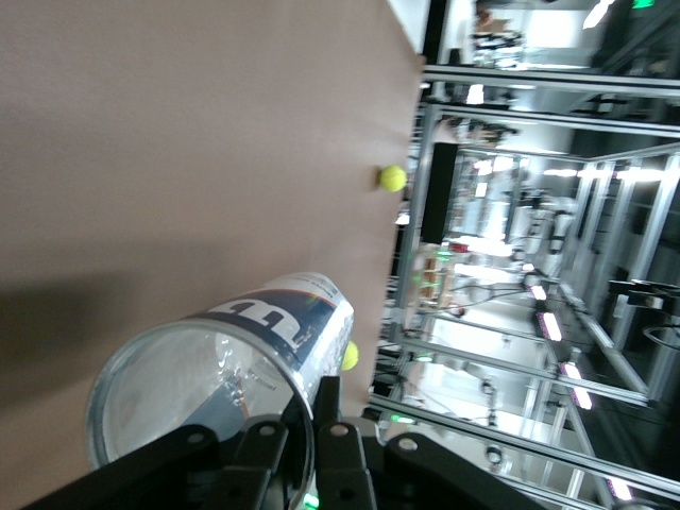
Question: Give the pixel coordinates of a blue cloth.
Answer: The camera can't see the blue cloth from here.

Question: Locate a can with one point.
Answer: [227, 360]

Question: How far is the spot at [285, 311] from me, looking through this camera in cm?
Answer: Judging by eye, the spot at [285, 311] is 16.6 cm from the camera.

